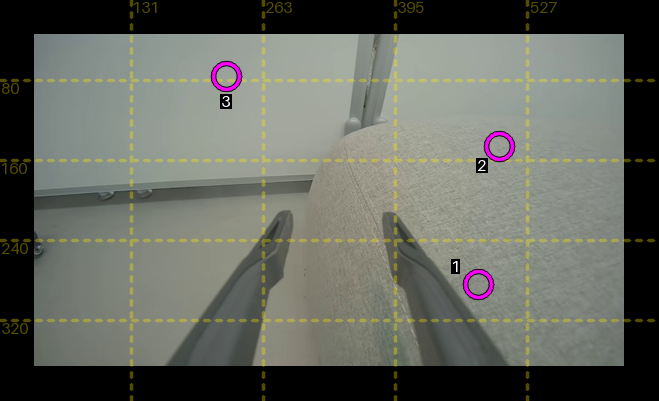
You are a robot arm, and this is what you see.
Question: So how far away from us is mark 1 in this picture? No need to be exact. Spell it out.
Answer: Twelve centimetres.

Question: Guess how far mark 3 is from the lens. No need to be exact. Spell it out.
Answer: Forty-one centimetres.

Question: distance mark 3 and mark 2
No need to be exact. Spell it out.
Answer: Forty-four centimetres.

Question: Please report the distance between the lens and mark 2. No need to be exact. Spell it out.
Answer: Twenty centimetres.

